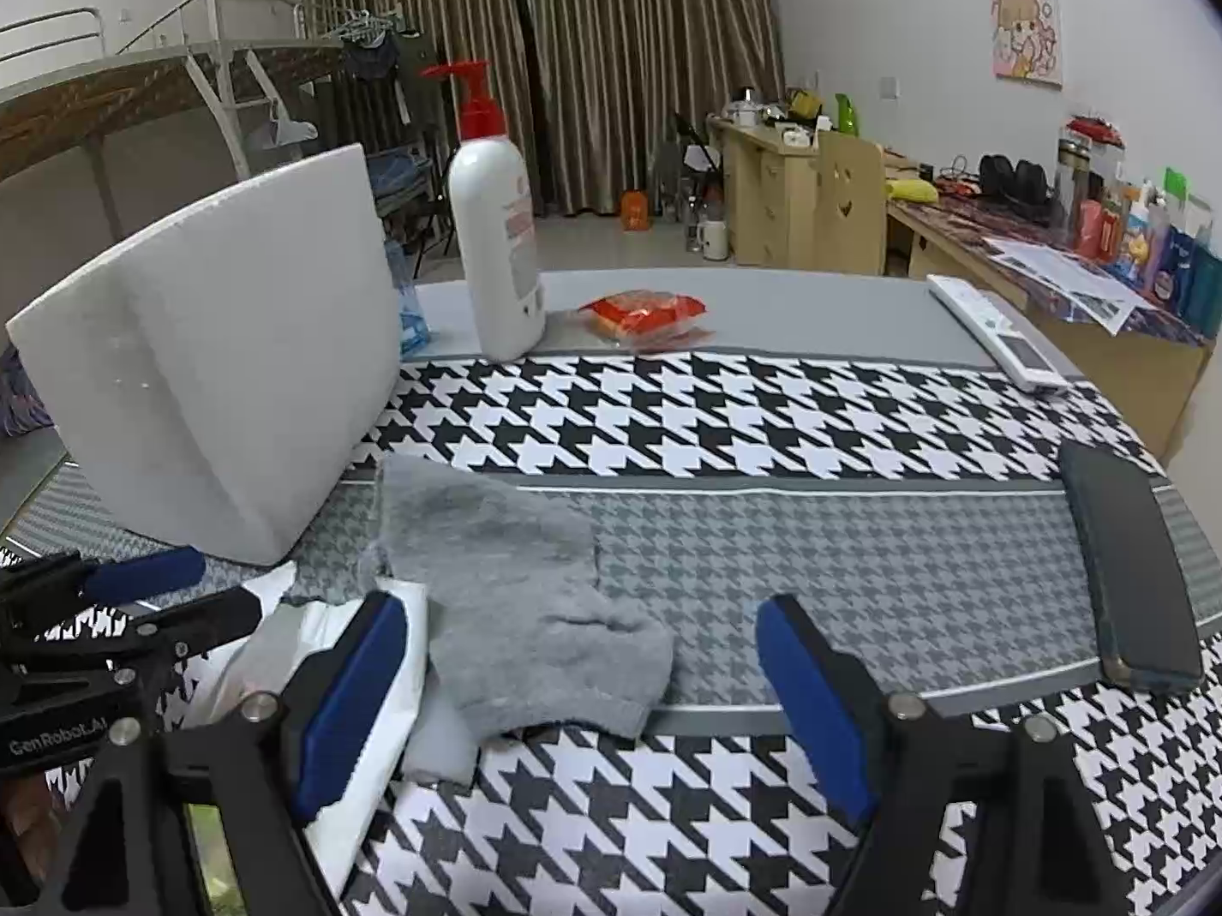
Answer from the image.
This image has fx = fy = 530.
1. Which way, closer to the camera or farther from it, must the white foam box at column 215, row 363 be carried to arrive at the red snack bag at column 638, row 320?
Farther.
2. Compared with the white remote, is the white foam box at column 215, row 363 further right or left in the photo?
Left.
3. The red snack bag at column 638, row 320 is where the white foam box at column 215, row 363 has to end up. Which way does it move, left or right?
Right.
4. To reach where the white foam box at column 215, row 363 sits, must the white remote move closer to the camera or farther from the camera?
Closer.
